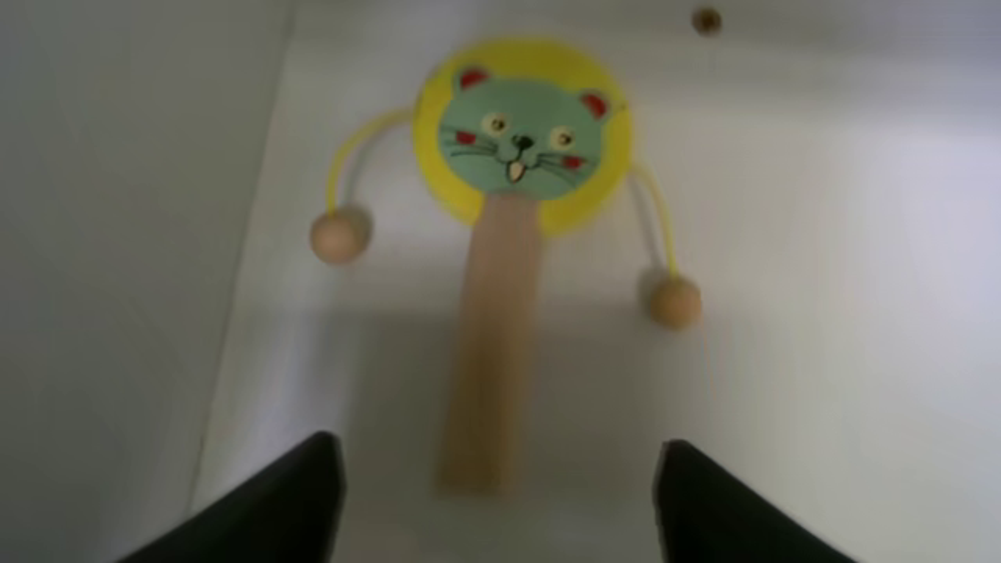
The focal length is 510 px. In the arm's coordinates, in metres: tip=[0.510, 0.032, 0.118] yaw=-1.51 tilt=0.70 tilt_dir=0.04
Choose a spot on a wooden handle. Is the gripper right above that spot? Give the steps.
Wooden handle: pixel (488, 360)
Going straight down, the gripper lands at: (498, 438)
Error right in the image ~ -0.002 m
Error up in the image ~ 0.017 m
Image right, in the arm's axes = (cos(yaw), sin(yaw)) = (cos(-1.51), sin(-1.51)) = (0.061, -0.998)
Image up, in the arm's axes = (-sin(yaw), cos(yaw)) = (0.998, 0.061)
Move = error right * image right + error up * image up = -0.002 * (0.061, -0.998) + 0.017 * (0.998, 0.061) = (0.017, 0.003) m
Goal = tip + move = (0.510, 0.032) + (0.017, 0.003) = (0.527, 0.035) m
Distance to move = sqrt(0.017**2 + 0.003**2) = 0.017 m
Lined up (within 0.02 m)? 0.017 < 0.02, so yes
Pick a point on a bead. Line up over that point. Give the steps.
Bead: pixel (340, 236)
Going straight down, the gripper lands at: (498, 438)
Error right in the image ~ -0.036 m
Error up in the image ~ 0.043 m
Image right, in the arm's axes = (cos(yaw), sin(yaw)) = (cos(-1.51), sin(-1.51)) = (0.061, -0.998)
Image up, in the arm's axes = (-sin(yaw), cos(yaw)) = (0.998, 0.061)
Move = error right * image right + error up * image up = -0.036 * (0.061, -0.998) + 0.043 * (0.998, 0.061) = (0.041, 0.039) m
Goal = tip + move = (0.510, 0.032) + (0.041, 0.039) = (0.551, 0.071) m
Distance to move = sqrt(0.041**2 + 0.039**2) = 0.057 m
Lined up to begin with (within 0.02 m)? 0.057 >= 0.02, so no
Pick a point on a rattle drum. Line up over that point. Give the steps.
Rattle drum: pixel (509, 204)
Going straight down, the gripper lands at: (498, 438)
Error right in the image ~ 0.001 m
Error up in the image ~ 0.053 m
Image right, in the arm's axes = (cos(yaw), sin(yaw)) = (cos(-1.51), sin(-1.51)) = (0.061, -0.998)
Image up, in the arm's axes = (-sin(yaw), cos(yaw)) = (0.998, 0.061)
Move = error right * image right + error up * image up = 0.001 * (0.061, -0.998) + 0.053 * (0.998, 0.061) = (0.053, 0.002) m
Goal = tip + move = (0.510, 0.032) + (0.053, 0.002) = (0.563, 0.034) m
Distance to move = sqrt(0.053**2 + 0.002**2) = 0.053 m
Lined up to begin with (within 0.02 m)? 0.053 >= 0.02, so no
